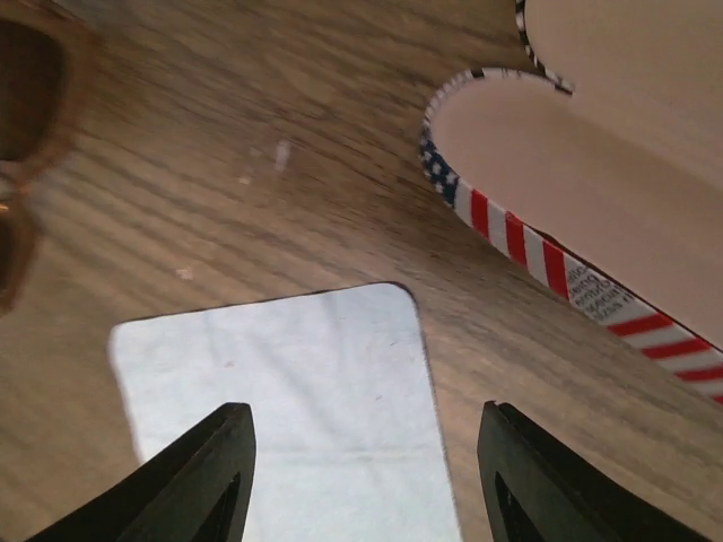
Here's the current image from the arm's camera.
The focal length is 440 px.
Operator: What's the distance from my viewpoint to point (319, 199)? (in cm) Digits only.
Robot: 15.7
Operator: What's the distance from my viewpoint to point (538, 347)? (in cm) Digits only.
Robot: 14.4
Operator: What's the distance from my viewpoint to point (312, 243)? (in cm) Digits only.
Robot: 16.1
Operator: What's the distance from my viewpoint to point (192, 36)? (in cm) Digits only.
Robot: 16.2
